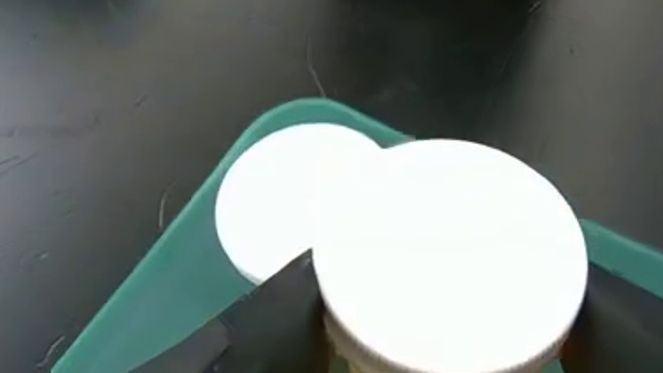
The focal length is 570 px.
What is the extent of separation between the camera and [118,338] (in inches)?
8.13

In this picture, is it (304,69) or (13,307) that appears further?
(304,69)

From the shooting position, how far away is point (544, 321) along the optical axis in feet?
0.276

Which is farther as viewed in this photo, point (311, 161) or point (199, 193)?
point (199, 193)

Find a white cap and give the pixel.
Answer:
(449, 260)

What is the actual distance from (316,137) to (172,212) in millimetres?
93

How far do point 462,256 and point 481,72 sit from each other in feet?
0.541

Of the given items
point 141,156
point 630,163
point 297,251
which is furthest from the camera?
point 141,156

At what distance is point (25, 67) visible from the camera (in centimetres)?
27.3

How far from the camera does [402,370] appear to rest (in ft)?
0.278

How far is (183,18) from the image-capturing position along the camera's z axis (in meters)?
0.276

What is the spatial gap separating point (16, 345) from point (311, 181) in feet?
0.439

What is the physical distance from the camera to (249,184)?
15.0 cm

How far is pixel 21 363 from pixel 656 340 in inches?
8.17

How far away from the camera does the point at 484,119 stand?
0.228 meters

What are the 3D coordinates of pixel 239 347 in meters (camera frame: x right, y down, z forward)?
(-0.011, 0.019, 0.069)

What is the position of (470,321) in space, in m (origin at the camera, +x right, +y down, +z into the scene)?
(0.022, 0.021, 0.086)

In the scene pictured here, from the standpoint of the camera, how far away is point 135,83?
26.0cm
